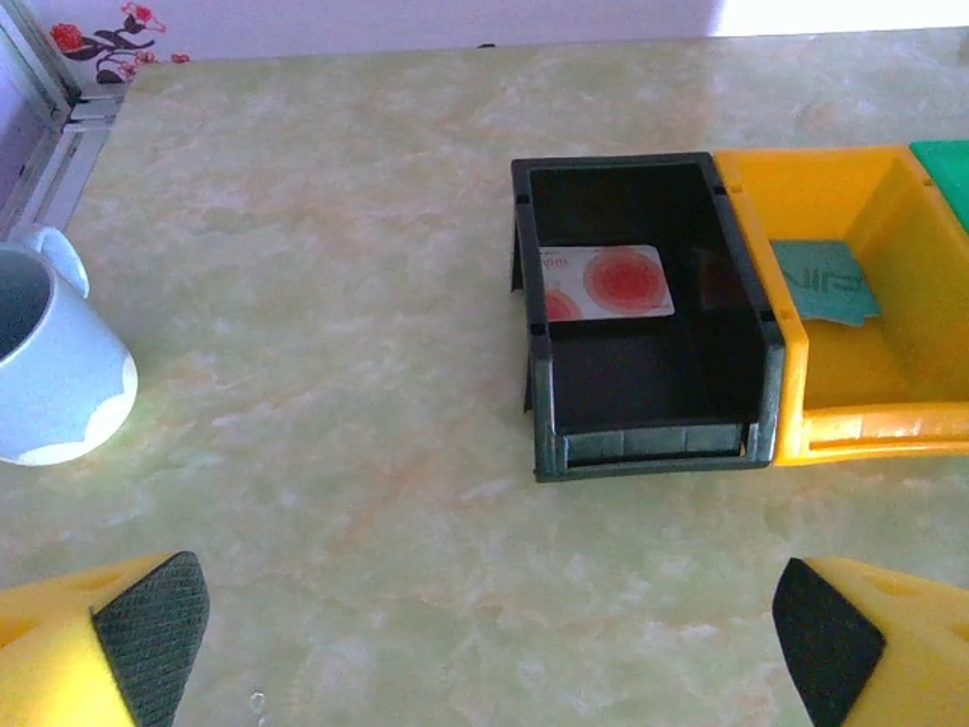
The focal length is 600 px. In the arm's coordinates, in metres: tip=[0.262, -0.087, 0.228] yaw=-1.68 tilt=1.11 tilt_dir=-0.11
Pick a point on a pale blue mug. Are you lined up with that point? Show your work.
Pale blue mug: pixel (53, 371)
Going straight down, the gripper lands at: (489, 692)
Error right in the image ≈ -0.213 m
Error up in the image ≈ 0.124 m
Image right, in the arm's axes = (cos(yaw), sin(yaw)) = (cos(-1.68), sin(-1.68)) = (-0.109, -0.994)
Image up, in the arm's axes = (-sin(yaw), cos(yaw)) = (0.994, -0.109)
Move = error right * image right + error up * image up = -0.213 * (-0.109, -0.994) + 0.124 * (0.994, -0.109) = (0.146, 0.198) m
New position = tip + move = (0.262, -0.087) + (0.146, 0.198) = (0.408, 0.111) m
Length of the move = sqrt(0.146^2 + 0.198^2) = 0.246 m
Lined up (within 0.02 m)? 0.246 >= 0.02, so no
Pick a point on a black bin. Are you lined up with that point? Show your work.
Black bin: pixel (644, 441)
Going straight down, the gripper lands at: (489, 692)
Error right in the image ≈ 0.076 m
Error up in the image ≈ 0.109 m
Image right, in the arm's axes = (cos(yaw), sin(yaw)) = (cos(-1.68), sin(-1.68)) = (-0.109, -0.994)
Image up, in the arm's axes = (-sin(yaw), cos(yaw)) = (0.994, -0.109)
Move = error right * image right + error up * image up = 0.076 * (-0.109, -0.994) + 0.109 * (0.994, -0.109) = (0.100, -0.087) m
New position = tip + move = (0.262, -0.087) + (0.100, -0.087) = (0.362, -0.174) m
Length of the move = sqrt(0.100^2 + (-0.087)^2) = 0.133 m
Lined up (within 0.02 m)? 0.133 >= 0.02, so no
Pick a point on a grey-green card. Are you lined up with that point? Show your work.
Grey-green card: pixel (824, 280)
Going straight down, the gripper lands at: (489, 692)
Error right in the image ≈ 0.213 m
Error up in the image ≈ 0.235 m
Image right, in the arm's axes = (cos(yaw), sin(yaw)) = (cos(-1.68), sin(-1.68)) = (-0.109, -0.994)
Image up, in the arm's axes = (-sin(yaw), cos(yaw)) = (0.994, -0.109)
Move = error right * image right + error up * image up = 0.213 * (-0.109, -0.994) + 0.235 * (0.994, -0.109) = (0.210, -0.237) m
New position = tip + move = (0.262, -0.087) + (0.210, -0.237) = (0.472, -0.324) m
Length of the move = sqrt(0.210^2 + (-0.237)^2) = 0.317 m
Lined up (within 0.02 m)? 0.317 >= 0.02, so no
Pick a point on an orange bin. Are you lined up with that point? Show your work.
Orange bin: pixel (871, 424)
Going straight down, the gripper lands at: (489, 692)
Error right in the image ≈ 0.190 m
Error up in the image ≈ 0.116 m
Image right, in the arm's axes = (cos(yaw), sin(yaw)) = (cos(-1.68), sin(-1.68)) = (-0.109, -0.994)
Image up, in the arm's axes = (-sin(yaw), cos(yaw)) = (0.994, -0.109)
Move = error right * image right + error up * image up = 0.190 * (-0.109, -0.994) + 0.116 * (0.994, -0.109) = (0.095, -0.202) m
New position = tip + move = (0.262, -0.087) + (0.095, -0.202) = (0.357, -0.289) m
Length of the move = sqrt(0.095^2 + (-0.202)^2) = 0.223 m
Lined up (within 0.02 m)? 0.223 >= 0.02, so no
